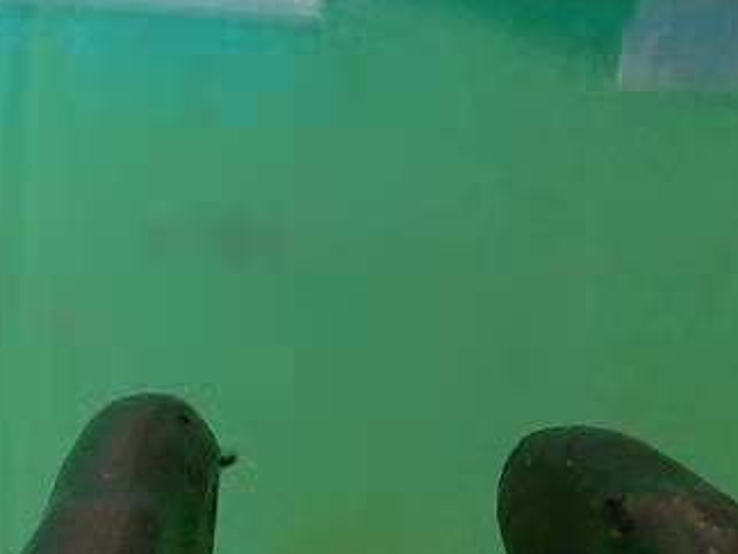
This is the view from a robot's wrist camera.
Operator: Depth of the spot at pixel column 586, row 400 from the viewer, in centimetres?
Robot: Its depth is about 15.3 cm.
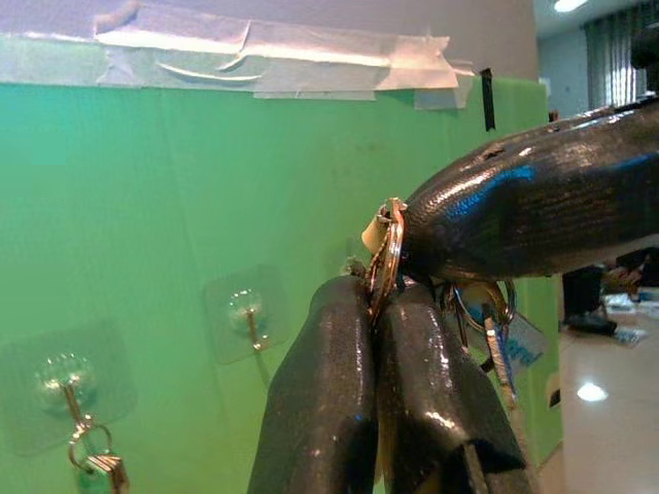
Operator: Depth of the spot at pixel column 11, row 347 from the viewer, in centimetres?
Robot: Its depth is about 19.6 cm.
